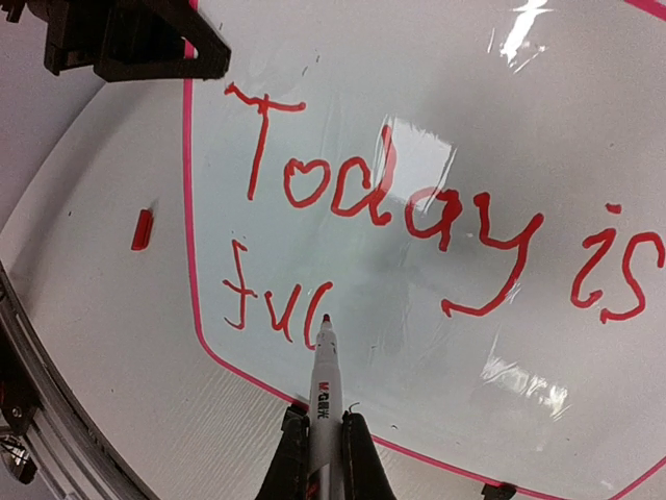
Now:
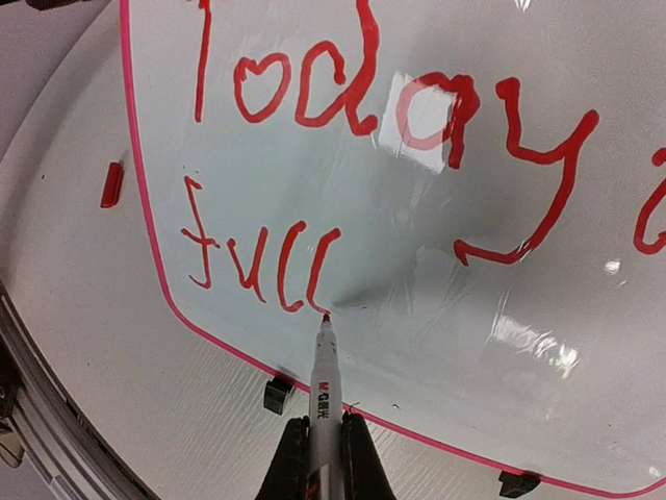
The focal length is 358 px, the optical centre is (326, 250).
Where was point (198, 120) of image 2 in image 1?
[250, 198]
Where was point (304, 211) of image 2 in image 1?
[332, 275]
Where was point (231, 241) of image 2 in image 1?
[268, 293]
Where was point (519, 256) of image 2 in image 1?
[488, 311]
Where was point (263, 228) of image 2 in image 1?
[297, 285]
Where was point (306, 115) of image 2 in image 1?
[339, 207]
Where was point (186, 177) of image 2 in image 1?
[234, 240]
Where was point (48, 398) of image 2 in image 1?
[67, 420]
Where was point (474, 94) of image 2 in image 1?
[458, 202]
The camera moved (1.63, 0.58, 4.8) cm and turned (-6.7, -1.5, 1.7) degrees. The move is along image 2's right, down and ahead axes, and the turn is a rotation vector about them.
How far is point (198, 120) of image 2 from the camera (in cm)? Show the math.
Match in image 1: (250, 198)
Lens distortion: too large to triangulate
Depth ≈ 13.6 cm
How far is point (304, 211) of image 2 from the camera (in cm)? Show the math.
Match in image 1: (332, 275)
Lens distortion: small
Without the rotation = (332, 275) rotated by (6.7, 1.5, -1.7) degrees = (341, 233)
Shift in x = 341 - 304 = 37 px
Pixels from centre = 341 - 326 = 15 px
Depth = (focal length × move right - pixels from centre × move ahead) / shift = (358 × 1.63 - 15 × 4.8) / 37 = (583.54 - 72) / 37 = 511.54 / 37 = 13.8 cm
